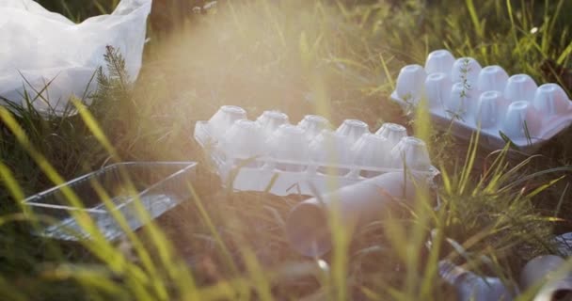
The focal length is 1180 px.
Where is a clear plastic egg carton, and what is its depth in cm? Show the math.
Position in the image: (304, 152)
Opposite edges: (198, 143), (428, 158)
Apparent size = sqrt((428 - 198)^2 + (158 - 143)^2) = 230 px
Real size: about 23.5 cm
Distance from the camera = focal length * real size / apparent size = 1180 * 23.5 / 230 = 120.6 cm
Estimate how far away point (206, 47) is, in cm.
154.1
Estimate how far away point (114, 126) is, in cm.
127.4
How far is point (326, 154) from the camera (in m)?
1.20
